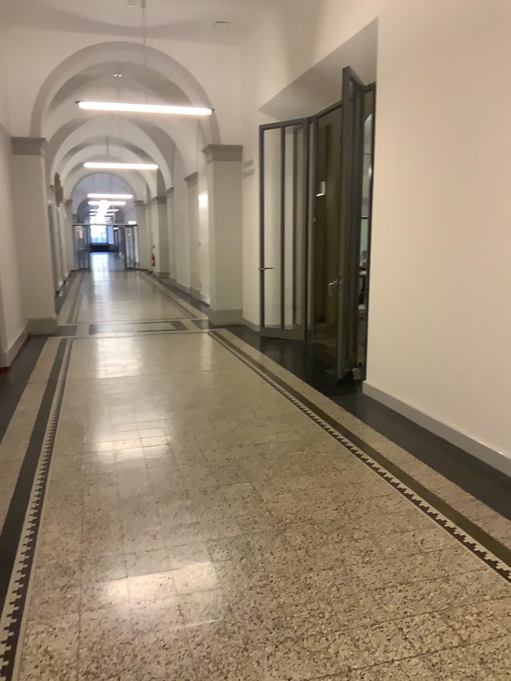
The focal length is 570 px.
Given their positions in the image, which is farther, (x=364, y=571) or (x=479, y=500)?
(x=479, y=500)

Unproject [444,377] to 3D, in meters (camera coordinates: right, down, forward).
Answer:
(1.42, 0.33, 4.22)

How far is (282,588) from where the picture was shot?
2469 millimetres

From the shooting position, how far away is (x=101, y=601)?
7.77 ft

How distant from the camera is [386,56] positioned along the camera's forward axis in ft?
16.1

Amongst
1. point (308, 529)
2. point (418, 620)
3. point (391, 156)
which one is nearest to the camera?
point (418, 620)

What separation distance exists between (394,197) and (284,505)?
113 inches

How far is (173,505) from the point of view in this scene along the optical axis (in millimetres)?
3223

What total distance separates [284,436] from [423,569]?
1816mm

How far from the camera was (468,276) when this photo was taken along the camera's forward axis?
3.89 m

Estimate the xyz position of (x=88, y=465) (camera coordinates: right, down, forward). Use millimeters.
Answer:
(-1107, 881, 3762)

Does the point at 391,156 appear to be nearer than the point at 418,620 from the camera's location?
No

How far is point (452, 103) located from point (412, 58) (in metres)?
0.77

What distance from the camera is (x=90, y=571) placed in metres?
2.58

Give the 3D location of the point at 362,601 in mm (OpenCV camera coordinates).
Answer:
(451, 1125, 2373)

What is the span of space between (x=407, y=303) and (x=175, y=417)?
7.07 feet

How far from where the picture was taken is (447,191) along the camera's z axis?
13.4ft

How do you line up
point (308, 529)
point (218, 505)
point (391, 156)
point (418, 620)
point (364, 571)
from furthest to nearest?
point (391, 156) > point (218, 505) > point (308, 529) > point (364, 571) > point (418, 620)

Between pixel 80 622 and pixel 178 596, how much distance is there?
1.33 feet

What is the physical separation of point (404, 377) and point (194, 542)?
2.63 metres

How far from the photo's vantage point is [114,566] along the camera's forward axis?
8.60 ft

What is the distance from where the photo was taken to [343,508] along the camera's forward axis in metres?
3.18
